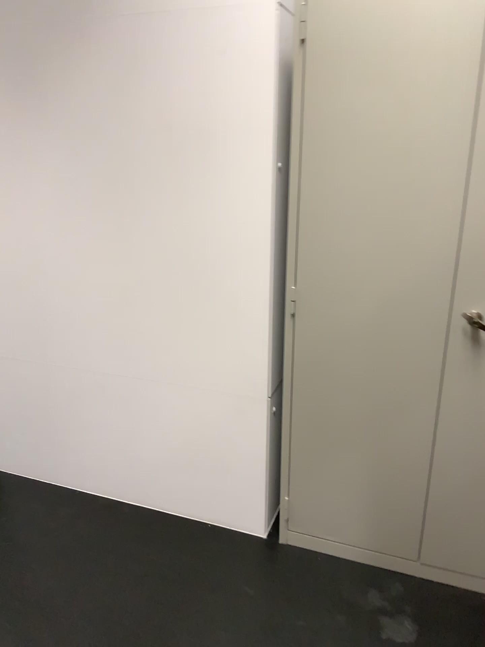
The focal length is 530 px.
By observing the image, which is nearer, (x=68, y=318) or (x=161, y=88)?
(x=161, y=88)

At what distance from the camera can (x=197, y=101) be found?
1676 mm

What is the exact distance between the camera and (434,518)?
1792 mm

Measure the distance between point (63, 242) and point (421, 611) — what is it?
1771 mm

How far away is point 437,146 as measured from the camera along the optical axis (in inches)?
57.6

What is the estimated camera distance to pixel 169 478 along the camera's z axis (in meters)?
2.15

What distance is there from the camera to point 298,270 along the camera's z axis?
5.61 feet

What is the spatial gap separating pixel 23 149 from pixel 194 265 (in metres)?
0.78

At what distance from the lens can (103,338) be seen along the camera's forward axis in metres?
2.07

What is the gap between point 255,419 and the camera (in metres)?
1.94

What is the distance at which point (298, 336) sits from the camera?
69.8 inches

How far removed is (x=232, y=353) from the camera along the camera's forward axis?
190 centimetres

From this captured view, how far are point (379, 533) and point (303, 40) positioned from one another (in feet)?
5.31

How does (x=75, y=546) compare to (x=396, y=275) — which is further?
(x=75, y=546)

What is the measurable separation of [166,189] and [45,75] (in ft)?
1.91

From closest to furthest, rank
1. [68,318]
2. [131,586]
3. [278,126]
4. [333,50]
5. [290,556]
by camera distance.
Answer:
1. [333,50]
2. [278,126]
3. [131,586]
4. [290,556]
5. [68,318]

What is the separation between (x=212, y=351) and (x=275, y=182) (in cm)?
64

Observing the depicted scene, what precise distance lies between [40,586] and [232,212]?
1413 mm

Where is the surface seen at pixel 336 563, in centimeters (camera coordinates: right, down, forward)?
(34, 88, 191)

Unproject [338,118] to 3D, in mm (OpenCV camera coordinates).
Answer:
(279, -567, 1536)

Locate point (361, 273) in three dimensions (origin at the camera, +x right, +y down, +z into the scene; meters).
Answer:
(0.37, -0.13, 1.64)

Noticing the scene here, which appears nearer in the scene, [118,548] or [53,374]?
[118,548]

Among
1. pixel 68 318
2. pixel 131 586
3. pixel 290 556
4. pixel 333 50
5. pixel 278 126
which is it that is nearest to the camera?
pixel 333 50
